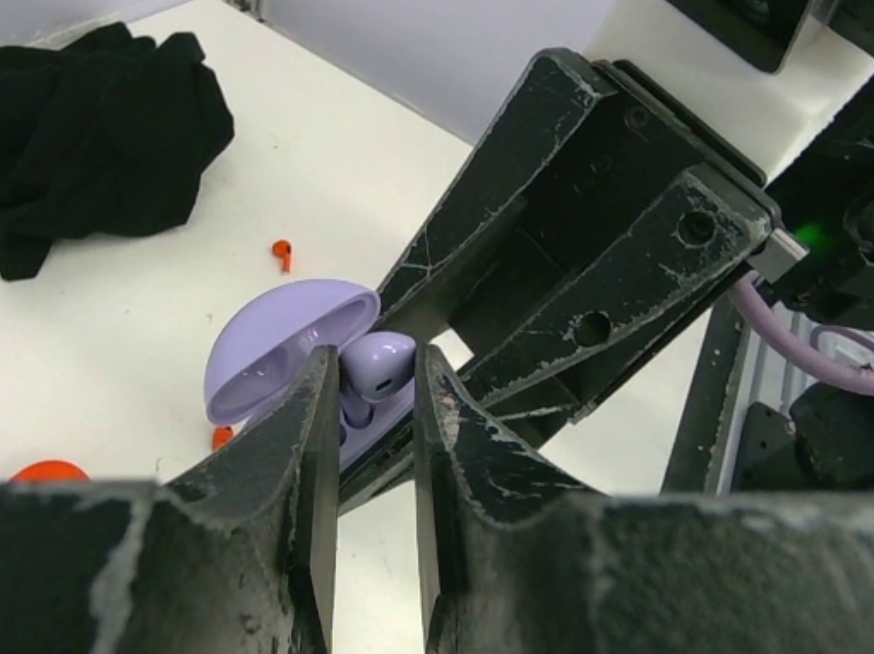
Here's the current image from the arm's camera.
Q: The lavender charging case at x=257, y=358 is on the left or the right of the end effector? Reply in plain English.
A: Relative to my fingers, the lavender charging case at x=257, y=358 is on my left.
